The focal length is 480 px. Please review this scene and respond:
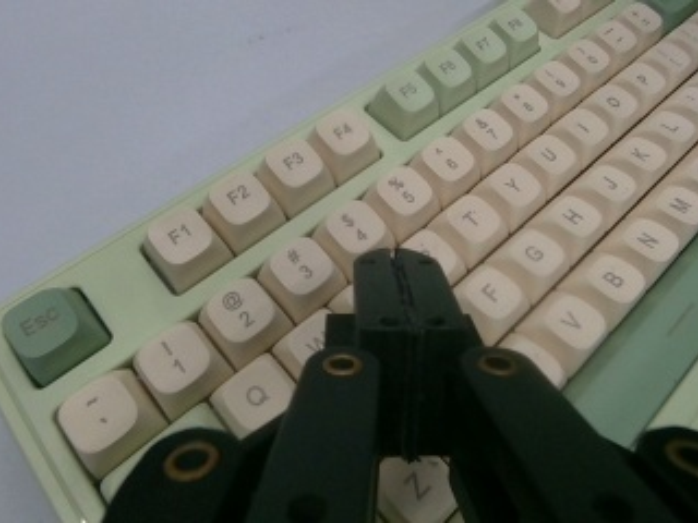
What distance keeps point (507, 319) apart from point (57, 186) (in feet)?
0.561

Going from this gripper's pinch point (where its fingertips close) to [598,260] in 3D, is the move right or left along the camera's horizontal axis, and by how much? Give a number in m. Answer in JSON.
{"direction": "right", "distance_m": 0.061}

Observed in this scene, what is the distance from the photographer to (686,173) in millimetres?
150

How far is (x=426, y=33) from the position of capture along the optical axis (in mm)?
235

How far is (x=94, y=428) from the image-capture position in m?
0.101

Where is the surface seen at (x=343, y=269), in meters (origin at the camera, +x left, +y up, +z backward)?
(0.001, -0.002, -0.129)

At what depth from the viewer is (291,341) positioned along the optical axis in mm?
115

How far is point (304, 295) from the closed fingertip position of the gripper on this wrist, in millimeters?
21

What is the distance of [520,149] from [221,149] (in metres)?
0.115

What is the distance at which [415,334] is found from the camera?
0.076 metres

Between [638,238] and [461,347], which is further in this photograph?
[638,238]

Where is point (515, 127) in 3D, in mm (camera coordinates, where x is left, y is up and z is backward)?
(-55, 44, -156)

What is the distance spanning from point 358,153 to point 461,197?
0.034 meters

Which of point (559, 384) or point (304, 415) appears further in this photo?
point (559, 384)

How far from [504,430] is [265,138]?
16.5 centimetres

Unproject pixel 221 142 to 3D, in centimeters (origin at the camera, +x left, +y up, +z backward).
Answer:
(5.3, 4.9, -19.5)

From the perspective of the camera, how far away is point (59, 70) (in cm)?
21.8

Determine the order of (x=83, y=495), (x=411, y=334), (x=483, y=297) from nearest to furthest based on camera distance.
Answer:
(x=411, y=334) < (x=83, y=495) < (x=483, y=297)

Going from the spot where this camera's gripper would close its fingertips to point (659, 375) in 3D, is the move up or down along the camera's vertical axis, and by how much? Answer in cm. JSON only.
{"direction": "down", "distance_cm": 2.1}

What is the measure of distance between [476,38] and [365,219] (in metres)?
0.088

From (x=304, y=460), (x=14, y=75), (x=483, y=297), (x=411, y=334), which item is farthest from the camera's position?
(x=14, y=75)

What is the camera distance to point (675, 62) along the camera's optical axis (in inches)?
6.96

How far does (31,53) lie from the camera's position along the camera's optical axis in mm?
225

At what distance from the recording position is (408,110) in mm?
151

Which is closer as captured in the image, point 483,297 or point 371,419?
point 371,419

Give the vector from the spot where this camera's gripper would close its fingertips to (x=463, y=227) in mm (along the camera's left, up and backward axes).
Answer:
(-24, 17, -20)

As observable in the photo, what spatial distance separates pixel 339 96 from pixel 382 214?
0.096 metres
